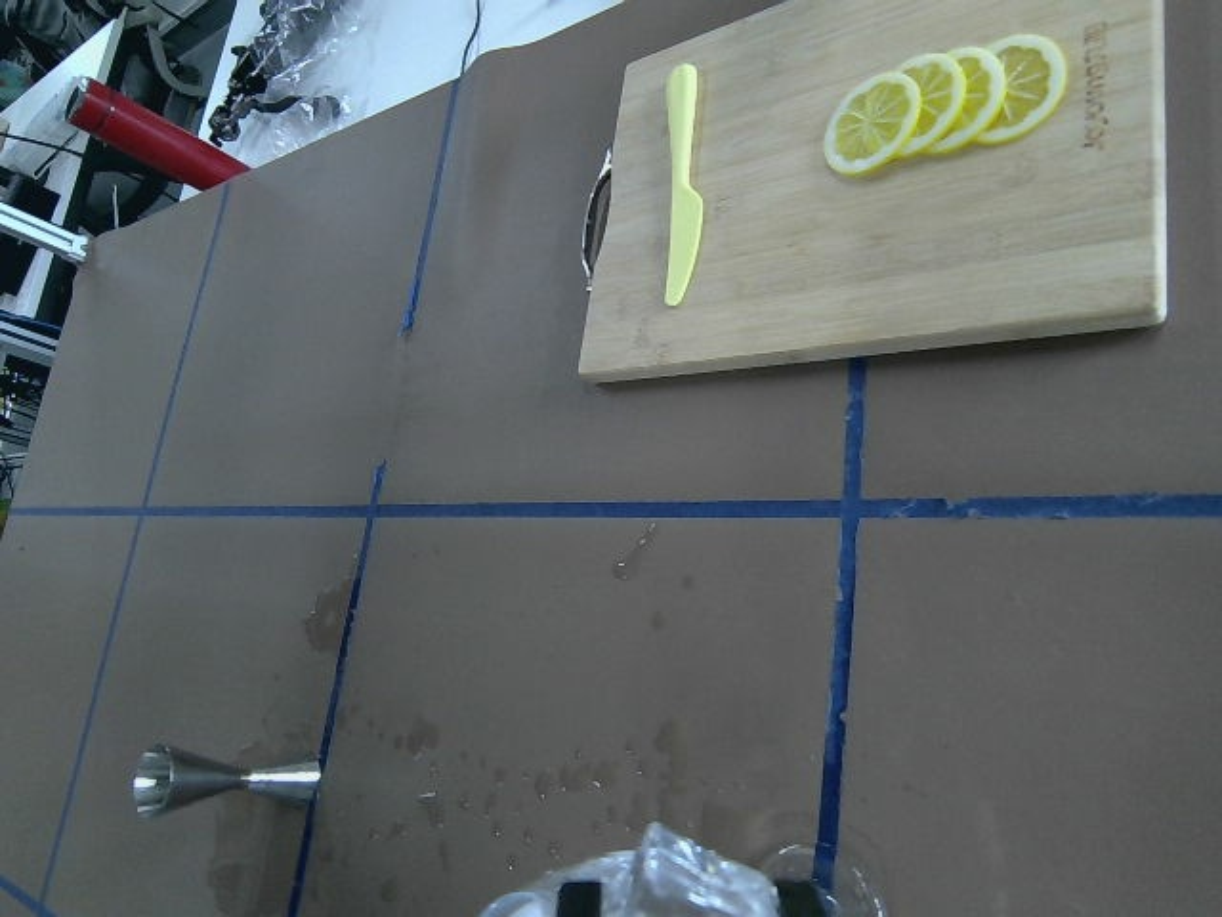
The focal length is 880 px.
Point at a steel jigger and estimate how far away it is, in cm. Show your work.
Position in the image: (172, 778)
Opposite edges: (132, 781), (317, 781)
Apparent span = 317 - 132 = 185 px
True span ≈ 12.3 cm
Distance from the camera = focal length * true span / apparent span = 880 * 12.3 / 185 = 58.5 cm
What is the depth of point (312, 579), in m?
0.730
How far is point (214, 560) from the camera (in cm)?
83.4
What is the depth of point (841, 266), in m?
0.480
